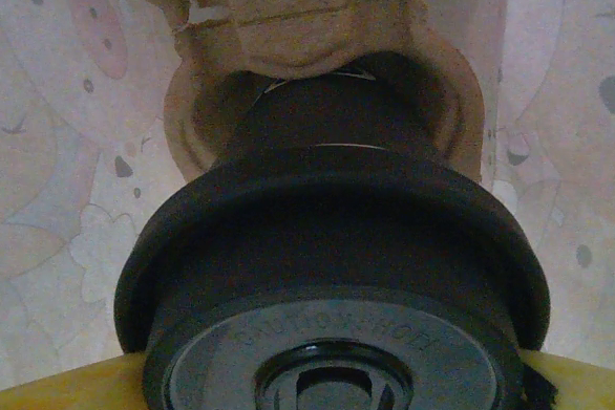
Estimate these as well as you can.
1. As viewed from the wrist camera, by how much is the tan moulded-pulp tray located at <300, 2> above or below the gripper's line? I need it in centimetres.
7.5 up
2. Break down the path from the hand to the takeout coffee located at <332, 275> into its three gripper-frame parts. I need it in centimetres.
0.1 left, 3.8 up and 1.8 back
3. Along the gripper's forward direction, how far do the fingertips have left to the tan moulded-pulp tray located at <300, 2>? I need it in centimetres. Digits only.
5.3
4. Give the horizontal offset in the image from the fingertips to the tan moulded-pulp tray located at <300, 2>. I need it in centimetres.
0.9 left
